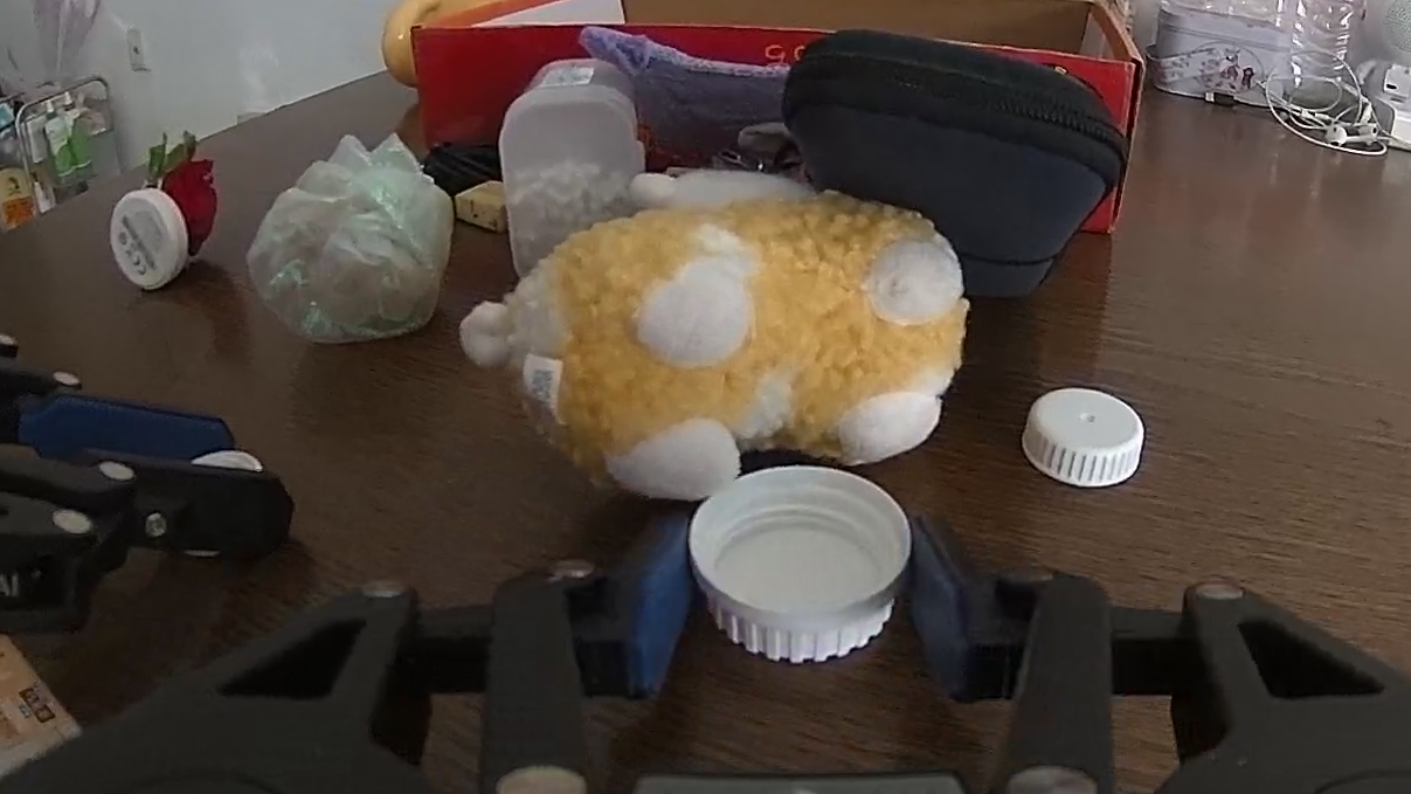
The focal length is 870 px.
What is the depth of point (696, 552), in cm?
14.3
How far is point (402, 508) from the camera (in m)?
0.184
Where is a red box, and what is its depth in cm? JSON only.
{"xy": [477, 57], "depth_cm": 36.5}
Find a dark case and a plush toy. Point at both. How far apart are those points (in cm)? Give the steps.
Dark case: pixel (1003, 147), depth ≈ 16.1 cm
Plush toy: pixel (691, 332), depth ≈ 15.3 cm
Offset in the image plane ≈ 6.8 cm
Depth offset = 16.1 − 15.3 = 0.8 cm
Straight-line distance = √(offset in the image plane² + depth offset²) = √(6.8² + 0.8²) = 6.8 cm
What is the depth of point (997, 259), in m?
0.201
